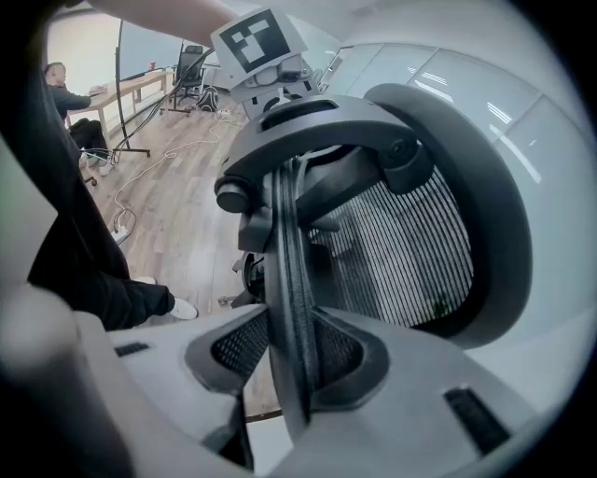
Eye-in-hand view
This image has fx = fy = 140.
Query: How far does point (202, 253) lie from the point of view of this shot?
Result: Looks like 93.5cm.
Query: Give the depth of point (197, 300) relative to the camera.
Result: Around 78.1cm.
Query: How far into the scene is point (176, 284), counting from the camera?
Result: Its depth is about 76.1cm.
Query: Could you check if point (212, 307) is closer to the camera than 55cm?
Result: No
Query: the depth at point (210, 287)?
Result: Somewhere near 85.7cm.
Query: What is the depth value of point (177, 288)?
Result: It's 75.0cm away.
Query: How long would a straight line from point (177, 288) to point (202, 253) be?
Result: Roughly 31.2cm.
